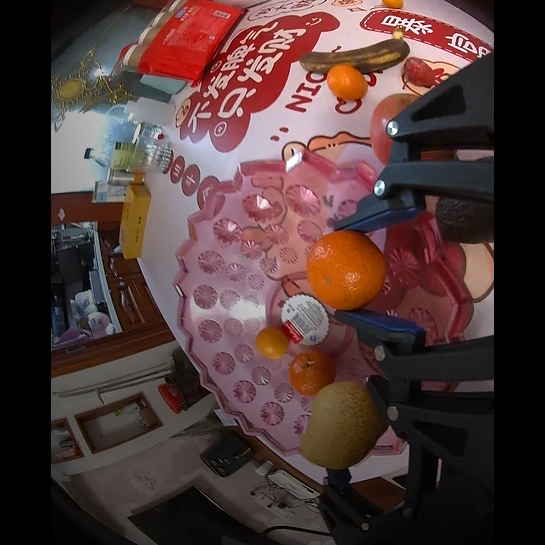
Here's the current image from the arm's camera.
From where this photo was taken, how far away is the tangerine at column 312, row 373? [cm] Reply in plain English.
Approximately 16.3 cm.

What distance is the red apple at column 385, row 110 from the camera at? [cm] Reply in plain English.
Around 9.4 cm.

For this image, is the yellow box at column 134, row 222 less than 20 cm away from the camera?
No.

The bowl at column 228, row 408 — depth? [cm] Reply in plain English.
Estimated at 20.5 cm.

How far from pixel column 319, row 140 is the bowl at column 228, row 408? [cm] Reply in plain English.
Approximately 31.4 cm.

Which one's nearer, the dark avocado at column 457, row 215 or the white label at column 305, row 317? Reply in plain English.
The closer one is the dark avocado.

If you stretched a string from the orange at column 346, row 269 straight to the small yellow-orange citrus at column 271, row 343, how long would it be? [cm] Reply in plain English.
About 13.5 cm, straight-line.

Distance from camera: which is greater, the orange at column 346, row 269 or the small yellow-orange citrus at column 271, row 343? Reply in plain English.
The small yellow-orange citrus is more distant.

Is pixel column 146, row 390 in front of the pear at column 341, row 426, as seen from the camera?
No.

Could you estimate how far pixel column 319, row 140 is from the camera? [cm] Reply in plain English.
About 17.6 cm.

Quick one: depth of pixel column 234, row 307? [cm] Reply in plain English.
Maybe 23.4 cm.

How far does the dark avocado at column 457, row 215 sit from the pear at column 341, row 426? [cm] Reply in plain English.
Close to 14.9 cm.

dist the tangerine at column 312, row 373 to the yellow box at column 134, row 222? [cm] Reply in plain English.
Roughly 51.0 cm.

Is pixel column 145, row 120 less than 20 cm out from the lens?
No.

